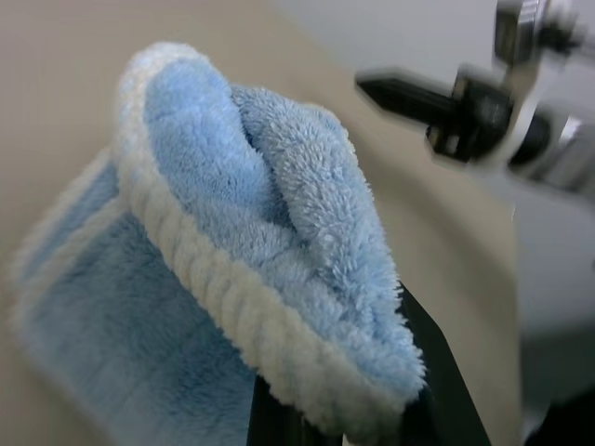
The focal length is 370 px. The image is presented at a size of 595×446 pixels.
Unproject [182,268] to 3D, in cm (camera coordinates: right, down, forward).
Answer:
(-2.1, 0.8, 6.6)

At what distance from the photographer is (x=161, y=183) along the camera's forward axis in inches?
2.87

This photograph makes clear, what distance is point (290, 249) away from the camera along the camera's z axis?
0.211ft

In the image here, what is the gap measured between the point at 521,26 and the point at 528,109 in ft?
0.17

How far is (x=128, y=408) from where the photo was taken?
0.09 meters

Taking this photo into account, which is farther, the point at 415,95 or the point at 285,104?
the point at 415,95

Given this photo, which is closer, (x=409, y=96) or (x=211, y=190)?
(x=211, y=190)

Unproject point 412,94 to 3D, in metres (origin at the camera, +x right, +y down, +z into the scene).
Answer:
(0.081, -0.092, 0.257)

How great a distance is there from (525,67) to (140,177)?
0.889 ft

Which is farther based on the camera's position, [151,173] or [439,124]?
[439,124]

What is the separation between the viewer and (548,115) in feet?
0.85

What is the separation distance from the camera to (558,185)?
0.27 m

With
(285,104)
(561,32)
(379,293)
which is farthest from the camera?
(561,32)

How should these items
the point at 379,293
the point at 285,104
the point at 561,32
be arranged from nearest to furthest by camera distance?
the point at 379,293 < the point at 285,104 < the point at 561,32

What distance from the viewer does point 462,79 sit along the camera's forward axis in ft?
0.83

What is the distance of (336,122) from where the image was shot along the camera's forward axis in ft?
0.29

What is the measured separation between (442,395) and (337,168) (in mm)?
43

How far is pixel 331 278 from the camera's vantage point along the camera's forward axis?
0.06 meters

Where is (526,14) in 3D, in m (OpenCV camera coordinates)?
(0.143, -0.132, 0.226)

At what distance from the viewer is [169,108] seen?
8.3 centimetres

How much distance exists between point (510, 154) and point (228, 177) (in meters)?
0.24

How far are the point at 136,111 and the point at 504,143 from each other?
0.23m
